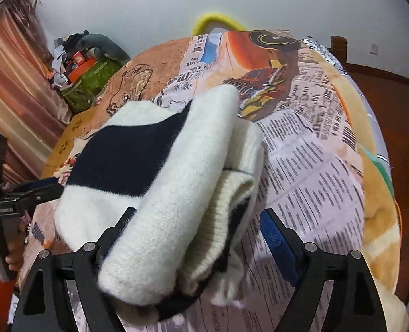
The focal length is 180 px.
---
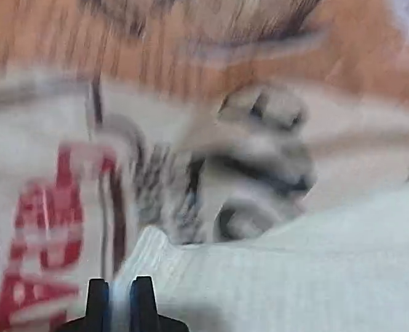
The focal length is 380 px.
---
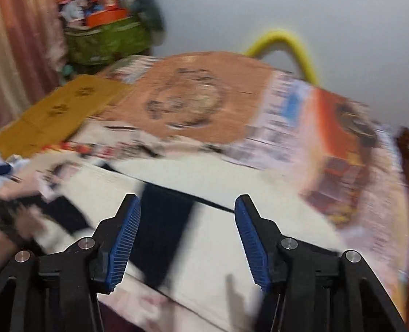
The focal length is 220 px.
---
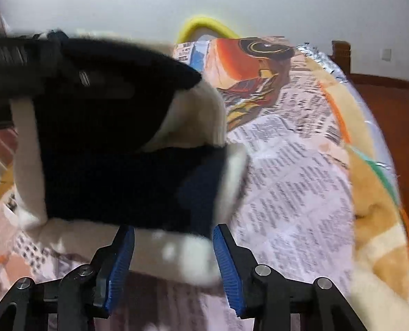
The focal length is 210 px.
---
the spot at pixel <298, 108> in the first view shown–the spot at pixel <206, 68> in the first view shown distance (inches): 10
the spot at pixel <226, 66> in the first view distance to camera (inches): 15
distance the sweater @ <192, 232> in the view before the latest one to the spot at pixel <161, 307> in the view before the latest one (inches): 4
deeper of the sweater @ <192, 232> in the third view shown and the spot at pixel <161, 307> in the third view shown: sweater @ <192, 232> in the third view shown
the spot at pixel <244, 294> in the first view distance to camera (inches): 4
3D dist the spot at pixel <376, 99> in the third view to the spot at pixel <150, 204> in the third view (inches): 57
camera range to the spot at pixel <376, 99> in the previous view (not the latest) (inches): 42
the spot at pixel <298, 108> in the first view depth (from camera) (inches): 8
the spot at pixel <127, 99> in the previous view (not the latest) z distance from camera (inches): 24
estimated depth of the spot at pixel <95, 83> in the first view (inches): 46
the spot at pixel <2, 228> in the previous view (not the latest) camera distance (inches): 11
